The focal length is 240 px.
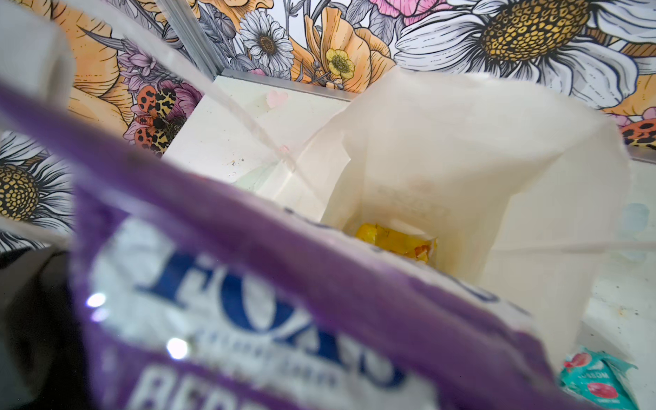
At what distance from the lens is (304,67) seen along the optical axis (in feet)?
1.727

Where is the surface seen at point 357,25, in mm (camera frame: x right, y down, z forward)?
(48, -277, 406)

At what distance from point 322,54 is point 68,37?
1.383ft

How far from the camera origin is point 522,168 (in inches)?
5.73

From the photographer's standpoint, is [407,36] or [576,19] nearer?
[576,19]

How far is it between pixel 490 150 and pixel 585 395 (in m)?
0.262

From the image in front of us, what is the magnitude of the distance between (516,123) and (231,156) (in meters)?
0.468

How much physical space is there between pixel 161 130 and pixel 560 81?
75.9 centimetres

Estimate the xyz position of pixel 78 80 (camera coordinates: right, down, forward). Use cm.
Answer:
(-43.3, -20.2, 41.1)

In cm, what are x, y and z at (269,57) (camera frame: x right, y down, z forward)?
(-13.2, -30.9, 54.6)

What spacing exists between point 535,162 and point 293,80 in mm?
541

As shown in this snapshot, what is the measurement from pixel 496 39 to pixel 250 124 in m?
0.439

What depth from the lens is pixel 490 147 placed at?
0.149 meters

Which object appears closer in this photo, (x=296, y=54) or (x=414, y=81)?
(x=414, y=81)

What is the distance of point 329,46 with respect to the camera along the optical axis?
1.513 feet

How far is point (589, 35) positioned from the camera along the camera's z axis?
30.3 cm

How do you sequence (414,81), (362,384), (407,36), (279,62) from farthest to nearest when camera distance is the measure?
(279,62) → (407,36) → (414,81) → (362,384)

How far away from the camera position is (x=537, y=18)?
0.309 meters

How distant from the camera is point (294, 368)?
68 millimetres

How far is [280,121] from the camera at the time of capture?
50.3cm

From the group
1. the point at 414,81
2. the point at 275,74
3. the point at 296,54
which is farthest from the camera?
the point at 275,74

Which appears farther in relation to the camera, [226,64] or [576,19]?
[226,64]

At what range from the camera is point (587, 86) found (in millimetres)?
345
